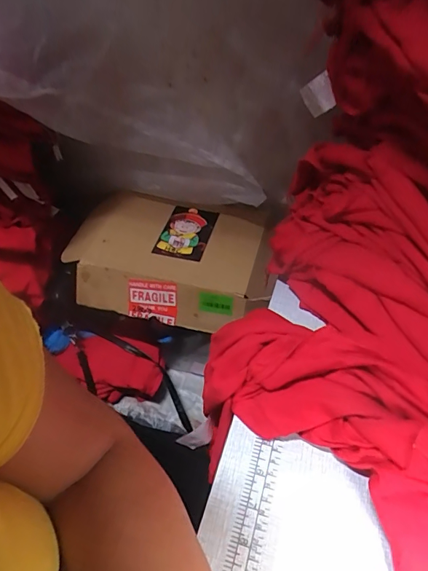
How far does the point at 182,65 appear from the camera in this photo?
2.033 ft

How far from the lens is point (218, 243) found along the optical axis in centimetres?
65.9

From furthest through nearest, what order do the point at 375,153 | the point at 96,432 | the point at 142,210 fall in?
the point at 142,210, the point at 375,153, the point at 96,432

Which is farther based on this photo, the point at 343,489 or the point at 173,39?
the point at 173,39

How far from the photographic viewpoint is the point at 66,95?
0.513 m

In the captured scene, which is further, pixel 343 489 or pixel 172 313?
pixel 172 313

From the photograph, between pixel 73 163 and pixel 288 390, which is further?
pixel 73 163

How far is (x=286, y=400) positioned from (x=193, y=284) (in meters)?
0.282

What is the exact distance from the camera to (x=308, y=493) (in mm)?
321

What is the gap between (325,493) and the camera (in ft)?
1.052

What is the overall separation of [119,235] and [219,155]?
0.658ft

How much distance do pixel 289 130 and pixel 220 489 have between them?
46.7 cm

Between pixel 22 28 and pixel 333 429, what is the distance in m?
0.504

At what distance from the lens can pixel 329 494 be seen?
321mm

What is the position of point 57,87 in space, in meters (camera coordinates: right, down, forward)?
(-0.189, -0.239, 0.498)

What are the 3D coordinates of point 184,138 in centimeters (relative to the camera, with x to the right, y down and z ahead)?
(-4.4, -22.2, 62.0)

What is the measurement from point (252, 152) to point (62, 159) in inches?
12.77

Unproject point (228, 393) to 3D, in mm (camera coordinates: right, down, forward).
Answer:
(14, 99, 375)

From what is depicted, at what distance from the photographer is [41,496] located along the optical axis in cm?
26.2

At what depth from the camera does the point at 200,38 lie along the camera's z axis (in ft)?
1.825

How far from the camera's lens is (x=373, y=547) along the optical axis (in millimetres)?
295

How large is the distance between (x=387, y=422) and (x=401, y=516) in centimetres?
6.3

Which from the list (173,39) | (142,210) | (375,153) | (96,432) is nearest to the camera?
(96,432)
